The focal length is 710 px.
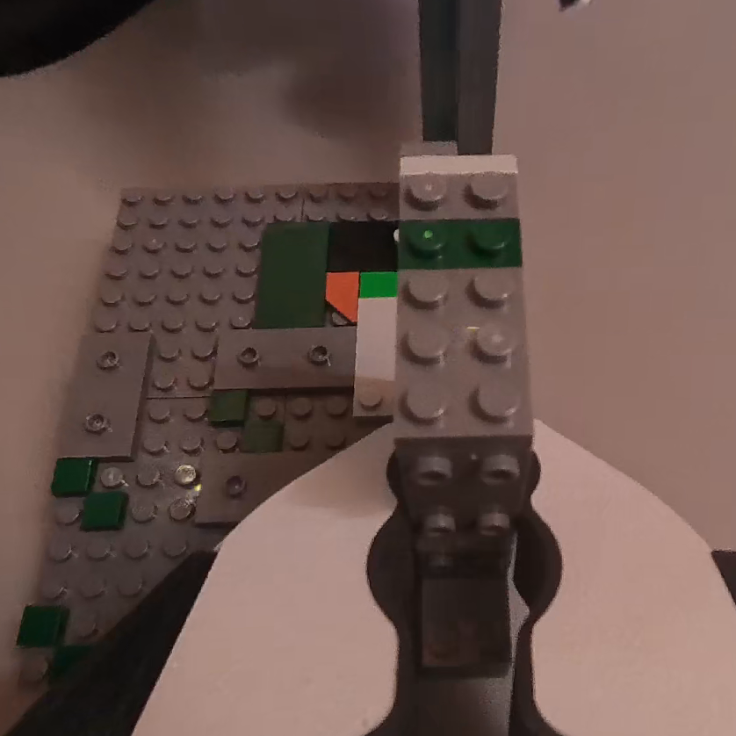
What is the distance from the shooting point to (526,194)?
24.8 centimetres

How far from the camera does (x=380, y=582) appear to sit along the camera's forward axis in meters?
0.09

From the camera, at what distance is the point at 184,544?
15.0 cm

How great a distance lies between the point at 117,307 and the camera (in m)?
0.19

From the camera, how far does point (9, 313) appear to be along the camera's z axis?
8.75 inches

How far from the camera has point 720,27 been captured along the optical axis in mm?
305

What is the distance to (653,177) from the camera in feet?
0.83
